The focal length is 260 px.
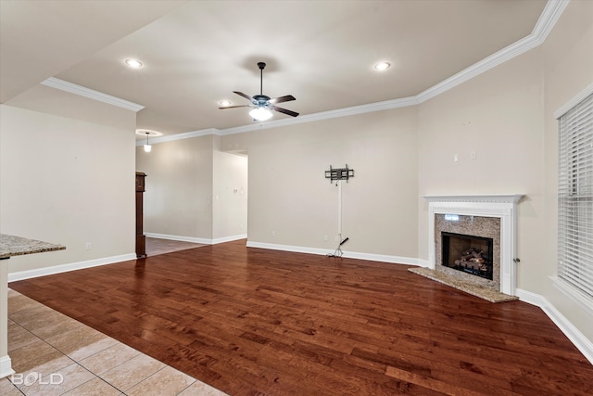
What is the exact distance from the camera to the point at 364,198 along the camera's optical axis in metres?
5.27

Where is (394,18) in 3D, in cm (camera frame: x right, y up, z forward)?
(101, 185, 267)

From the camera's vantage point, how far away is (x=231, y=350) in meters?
2.11

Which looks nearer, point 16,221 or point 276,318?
point 276,318

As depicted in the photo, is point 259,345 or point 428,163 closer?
point 259,345

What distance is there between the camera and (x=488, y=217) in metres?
3.48

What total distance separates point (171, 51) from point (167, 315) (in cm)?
313

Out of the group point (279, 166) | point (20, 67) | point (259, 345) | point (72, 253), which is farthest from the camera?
point (279, 166)

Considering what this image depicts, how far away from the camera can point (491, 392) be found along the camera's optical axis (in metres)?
1.65

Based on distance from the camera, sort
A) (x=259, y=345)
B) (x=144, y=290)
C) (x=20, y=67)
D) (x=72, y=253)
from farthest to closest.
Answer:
1. (x=72, y=253)
2. (x=144, y=290)
3. (x=20, y=67)
4. (x=259, y=345)

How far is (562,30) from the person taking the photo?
8.13 ft

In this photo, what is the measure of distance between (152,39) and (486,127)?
438 cm

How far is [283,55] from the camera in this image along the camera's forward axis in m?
3.34

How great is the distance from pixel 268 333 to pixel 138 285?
2366 mm

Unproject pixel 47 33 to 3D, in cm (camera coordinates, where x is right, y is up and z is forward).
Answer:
(-204, 134, 212)

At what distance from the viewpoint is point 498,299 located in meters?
3.05

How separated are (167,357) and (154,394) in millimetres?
393

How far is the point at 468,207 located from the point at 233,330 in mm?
3506

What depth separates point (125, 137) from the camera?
5.07 m

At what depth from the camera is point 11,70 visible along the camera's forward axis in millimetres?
2691

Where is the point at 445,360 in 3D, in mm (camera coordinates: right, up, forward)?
(1134, -1237, 1972)

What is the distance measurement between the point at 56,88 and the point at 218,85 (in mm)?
2578

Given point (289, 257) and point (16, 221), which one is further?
point (289, 257)
